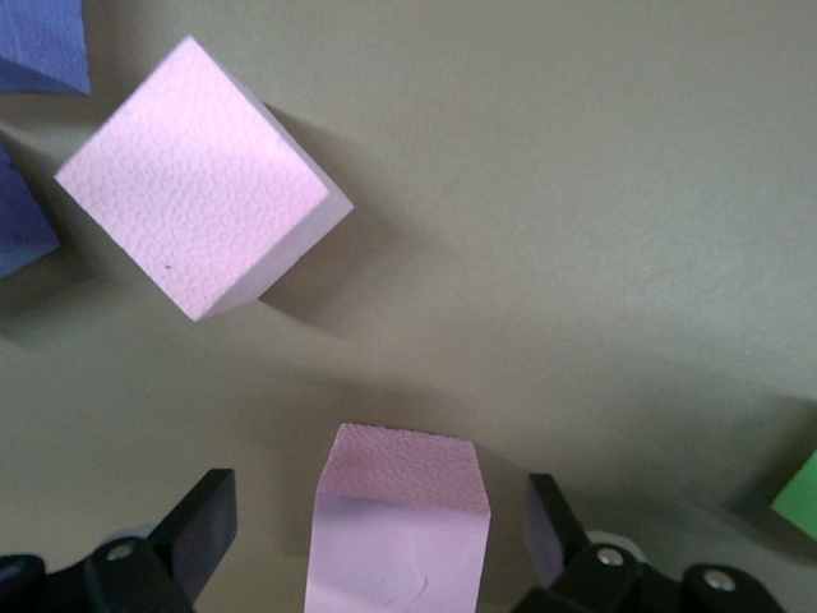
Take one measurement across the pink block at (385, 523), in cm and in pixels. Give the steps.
Actual size ≈ 5.9 cm
Endpoints: (313, 516), (487, 533)
Size in the image = √((487 - 313)² + (533 - 516)²) = 175 px
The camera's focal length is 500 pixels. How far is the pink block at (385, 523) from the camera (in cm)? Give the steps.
Distance from the camera = focal length · actual size / size in the image = 500 · 5.9 / 175 = 16.9 cm
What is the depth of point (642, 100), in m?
0.201
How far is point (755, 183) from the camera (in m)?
0.206
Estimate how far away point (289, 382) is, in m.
0.221
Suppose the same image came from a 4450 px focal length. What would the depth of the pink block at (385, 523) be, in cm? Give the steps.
Distance from the camera = focal length · actual size / size in the image = 4450 · 5.9 / 175 = 150.0 cm
